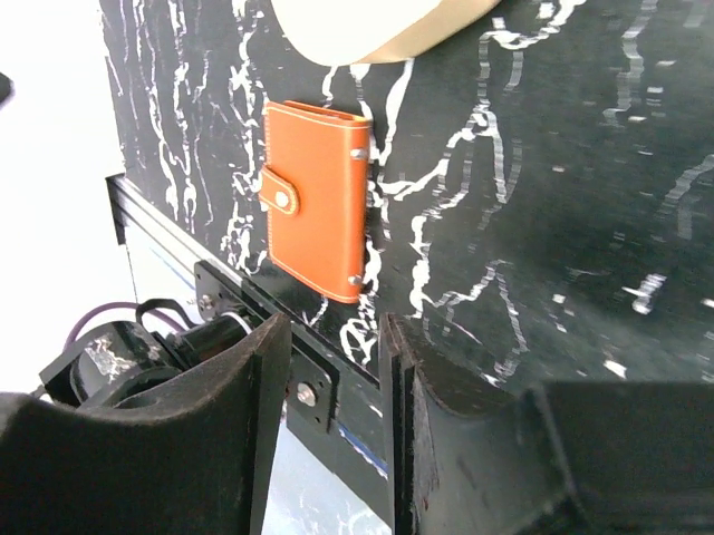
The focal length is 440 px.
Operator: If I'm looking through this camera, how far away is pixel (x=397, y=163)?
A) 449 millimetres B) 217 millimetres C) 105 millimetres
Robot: B
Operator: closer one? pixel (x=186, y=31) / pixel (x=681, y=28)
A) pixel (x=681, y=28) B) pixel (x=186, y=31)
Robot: A
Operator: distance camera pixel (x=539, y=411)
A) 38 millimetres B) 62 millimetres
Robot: A
